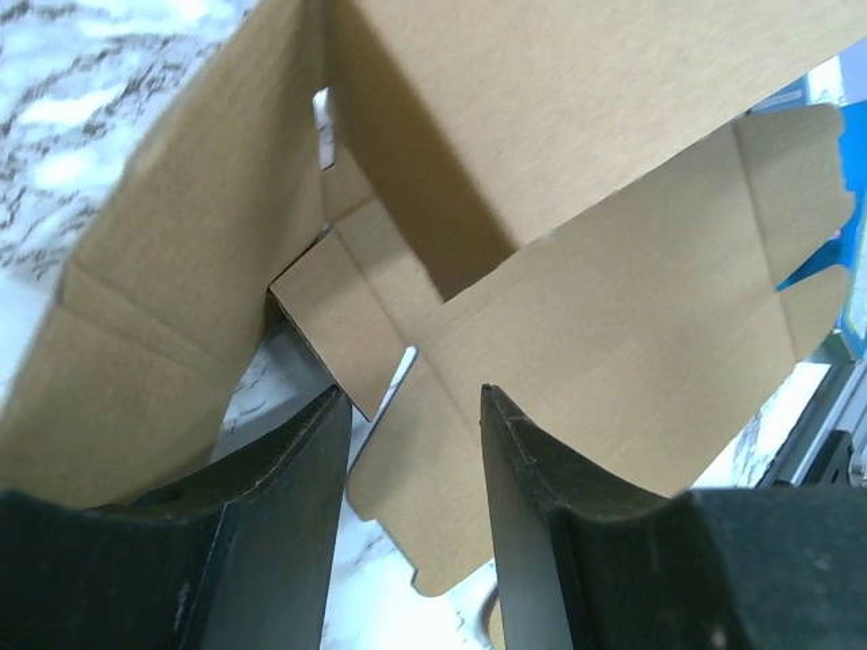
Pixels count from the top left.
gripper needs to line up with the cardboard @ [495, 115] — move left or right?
right

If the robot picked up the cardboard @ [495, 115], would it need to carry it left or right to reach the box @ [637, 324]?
right

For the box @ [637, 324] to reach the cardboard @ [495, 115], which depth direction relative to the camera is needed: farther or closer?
closer

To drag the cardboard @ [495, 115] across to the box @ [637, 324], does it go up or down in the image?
down

